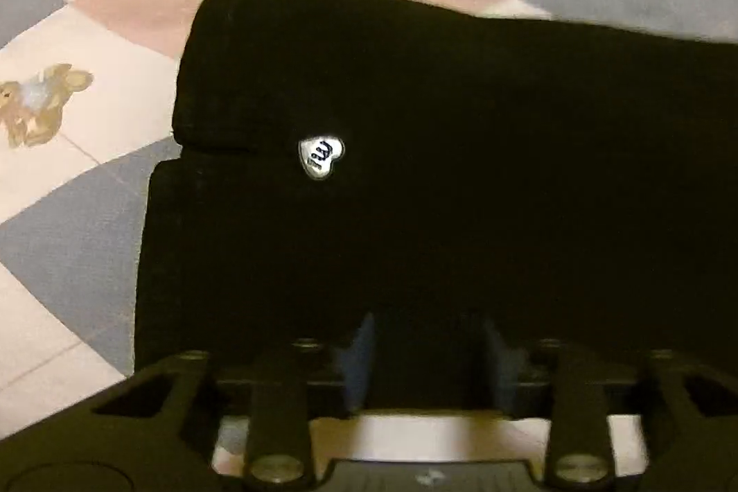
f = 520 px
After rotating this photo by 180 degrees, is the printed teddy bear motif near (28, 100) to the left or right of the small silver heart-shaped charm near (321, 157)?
right

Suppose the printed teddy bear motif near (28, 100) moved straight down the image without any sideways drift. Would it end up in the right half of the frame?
no

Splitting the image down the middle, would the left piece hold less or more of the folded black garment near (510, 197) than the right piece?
less

